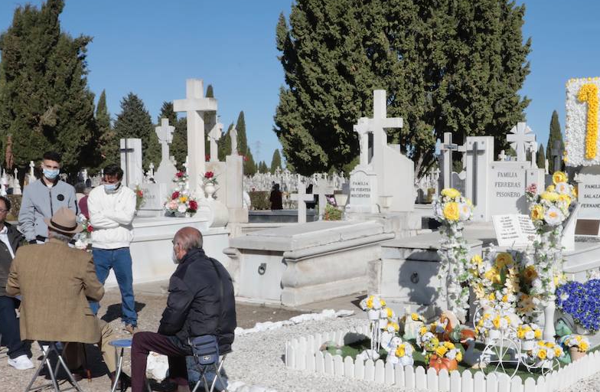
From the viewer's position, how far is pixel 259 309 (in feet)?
33.1

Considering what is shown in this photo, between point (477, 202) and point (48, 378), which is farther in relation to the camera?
point (477, 202)

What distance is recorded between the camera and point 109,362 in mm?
5756

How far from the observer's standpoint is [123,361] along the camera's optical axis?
720 cm

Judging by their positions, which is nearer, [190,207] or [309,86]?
[190,207]

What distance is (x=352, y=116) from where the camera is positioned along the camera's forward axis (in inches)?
1155

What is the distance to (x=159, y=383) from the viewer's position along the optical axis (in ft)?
20.7

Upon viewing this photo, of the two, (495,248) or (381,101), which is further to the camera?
(381,101)

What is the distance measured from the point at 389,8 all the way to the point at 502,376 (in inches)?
998

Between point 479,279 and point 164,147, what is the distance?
53.9 feet

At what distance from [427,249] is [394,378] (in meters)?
3.45

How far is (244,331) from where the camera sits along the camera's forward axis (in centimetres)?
833

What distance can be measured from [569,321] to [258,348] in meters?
3.02

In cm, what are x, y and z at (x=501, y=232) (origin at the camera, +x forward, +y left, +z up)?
(718, -190, -34)

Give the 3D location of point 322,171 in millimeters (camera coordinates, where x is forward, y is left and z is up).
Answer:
(31241, -926, 989)

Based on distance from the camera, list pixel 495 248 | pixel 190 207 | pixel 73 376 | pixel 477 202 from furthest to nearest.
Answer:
pixel 477 202 → pixel 190 207 → pixel 495 248 → pixel 73 376

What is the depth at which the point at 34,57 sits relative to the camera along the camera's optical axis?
38.8m

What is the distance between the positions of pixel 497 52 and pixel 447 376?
25.4 metres

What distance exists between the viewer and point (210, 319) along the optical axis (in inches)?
202

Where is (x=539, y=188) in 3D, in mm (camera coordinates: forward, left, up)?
(9442, -2966, 93)

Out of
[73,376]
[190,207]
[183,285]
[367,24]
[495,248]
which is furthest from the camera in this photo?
[367,24]

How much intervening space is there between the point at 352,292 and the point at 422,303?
1789mm

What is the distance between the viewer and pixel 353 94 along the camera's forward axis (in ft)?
95.7
